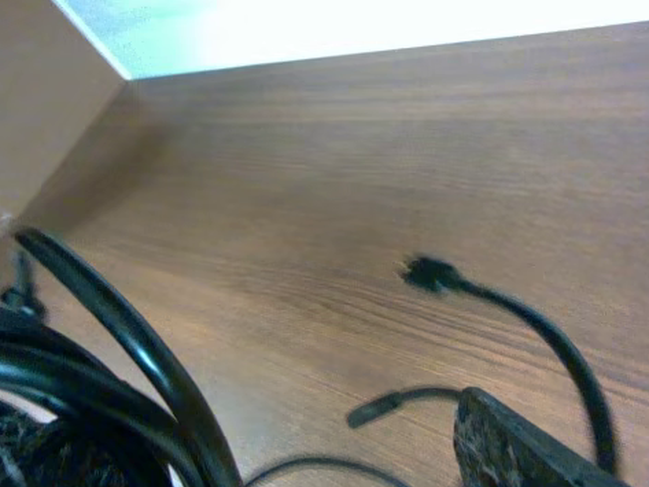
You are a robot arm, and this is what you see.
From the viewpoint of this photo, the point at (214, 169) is 68 cm away.
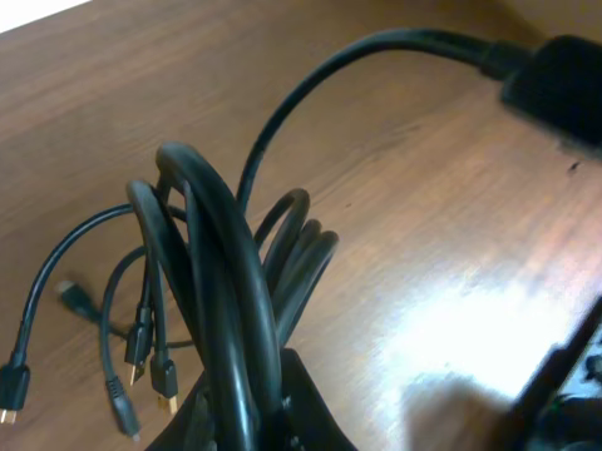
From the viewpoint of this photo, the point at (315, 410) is 7 cm away.
